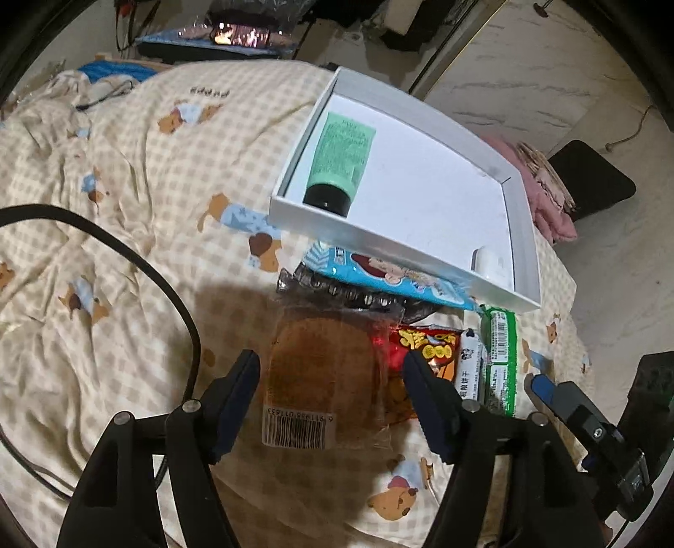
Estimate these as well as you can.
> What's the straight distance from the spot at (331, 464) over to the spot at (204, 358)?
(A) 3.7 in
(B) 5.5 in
(A)
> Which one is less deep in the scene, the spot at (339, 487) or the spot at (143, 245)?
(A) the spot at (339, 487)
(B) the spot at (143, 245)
(A)
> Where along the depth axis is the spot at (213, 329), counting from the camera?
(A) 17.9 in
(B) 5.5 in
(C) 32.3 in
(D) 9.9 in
(B)
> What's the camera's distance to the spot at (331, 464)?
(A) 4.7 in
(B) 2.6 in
(A)
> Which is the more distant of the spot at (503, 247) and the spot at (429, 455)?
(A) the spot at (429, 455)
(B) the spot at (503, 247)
(B)
